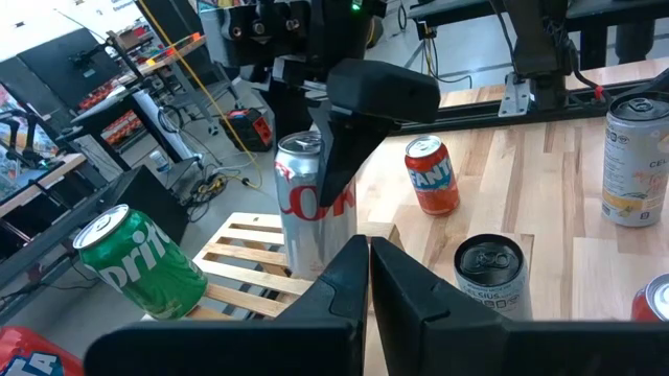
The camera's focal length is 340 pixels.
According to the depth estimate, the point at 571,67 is 56.3 cm from the camera.
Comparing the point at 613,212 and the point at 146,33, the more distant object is the point at 146,33.
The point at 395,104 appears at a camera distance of 18.2 cm.
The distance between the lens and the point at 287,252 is 27.5 cm.
